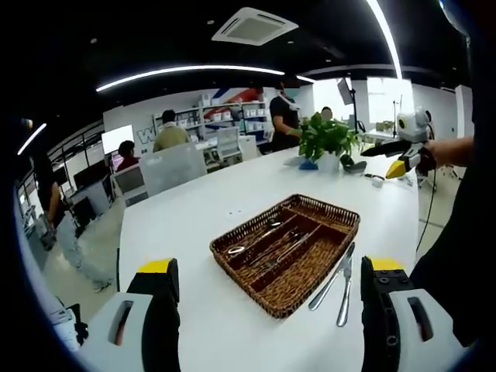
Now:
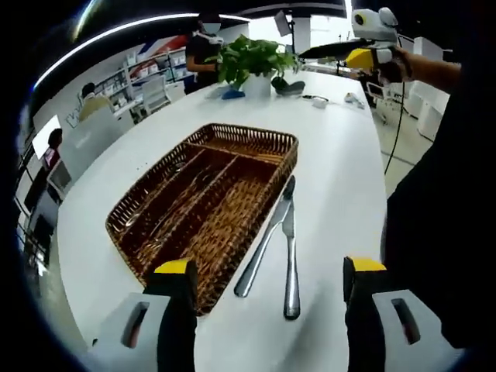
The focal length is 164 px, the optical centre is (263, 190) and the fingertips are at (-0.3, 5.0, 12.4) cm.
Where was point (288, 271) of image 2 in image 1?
[343, 299]
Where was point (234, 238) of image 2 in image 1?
[313, 275]
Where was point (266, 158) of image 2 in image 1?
[339, 228]
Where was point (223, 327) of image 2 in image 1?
[297, 325]
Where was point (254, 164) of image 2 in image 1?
[331, 231]
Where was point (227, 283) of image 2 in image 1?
[305, 300]
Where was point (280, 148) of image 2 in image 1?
[347, 221]
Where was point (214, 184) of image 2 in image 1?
[305, 241]
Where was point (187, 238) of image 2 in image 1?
[281, 270]
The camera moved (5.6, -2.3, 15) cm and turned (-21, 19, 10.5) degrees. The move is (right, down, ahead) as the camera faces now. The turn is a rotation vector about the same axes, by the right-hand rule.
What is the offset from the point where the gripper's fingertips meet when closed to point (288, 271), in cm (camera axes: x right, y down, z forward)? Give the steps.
Match in image 1: (343, 299)
Lens distortion: too large to triangulate
Depth by eye ≈ 18.8 cm
Right of the camera ≈ 3.2 cm
Down from the camera ≈ 10.3 cm
From the fingertips = (right, down, depth) − fingertips = (3.2, 10.3, 18.8) − (-0.3, 5.0, 12.4) = (3.5, 5.3, 6.4) cm
Between the fingers? no
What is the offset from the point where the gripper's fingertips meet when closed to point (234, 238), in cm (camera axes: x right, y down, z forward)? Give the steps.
Match in image 1: (313, 275)
Lens distortion: too large to triangulate
Depth by eye ≈ 17.4 cm
Right of the camera ≈ -3.2 cm
Down from the camera ≈ 5.3 cm
From the fingertips = (right, down, depth) − fingertips = (-3.2, 5.3, 17.4) − (-0.3, 5.0, 12.4) = (-2.9, 0.3, 5.0) cm
Between the fingers? no
